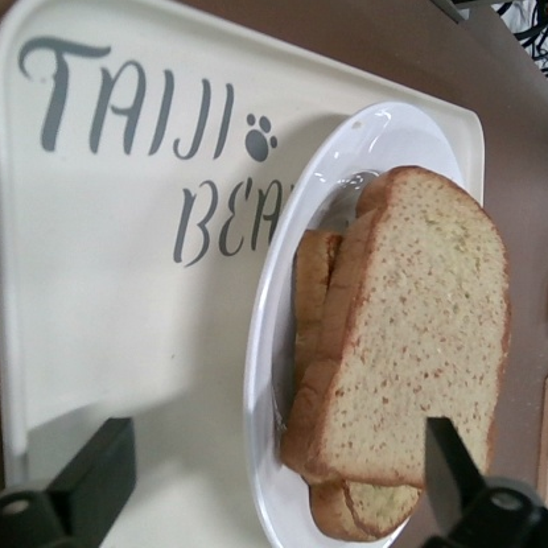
Prompt: What planar move lines the claw up with the tray located at (155, 128), no forward motion? A rough figure will do. Reply in plain English.
Response: Needs 2 in left and 4 in up to point at the tray located at (155, 128).

Prompt: If I wanted my jaws lined up with the bread located at (412, 343), how far would I slide sideways? A rough figure will do. Tell me briefly.
Response: About 2 in right, I think.

Prompt: Distance and direction, both horizontal and vertical, from the gripper's aim to the plate located at (390, 135)? A rough figure will do. Tell me briefly.
Response: About 2 in right and 4 in up.

